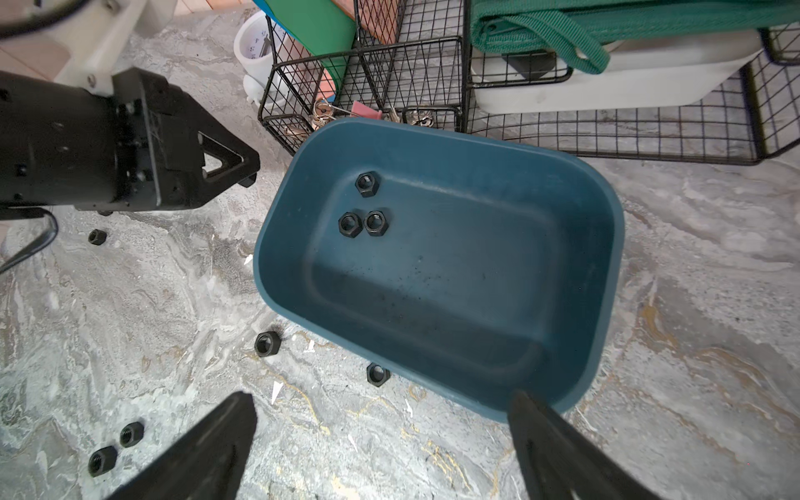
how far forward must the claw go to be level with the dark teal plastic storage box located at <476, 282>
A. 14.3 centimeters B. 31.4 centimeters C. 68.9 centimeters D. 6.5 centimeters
A.
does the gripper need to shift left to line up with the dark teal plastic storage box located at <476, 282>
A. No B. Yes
A.
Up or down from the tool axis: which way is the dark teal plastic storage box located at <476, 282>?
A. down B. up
A.
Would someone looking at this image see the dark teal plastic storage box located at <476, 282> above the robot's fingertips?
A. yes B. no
A.
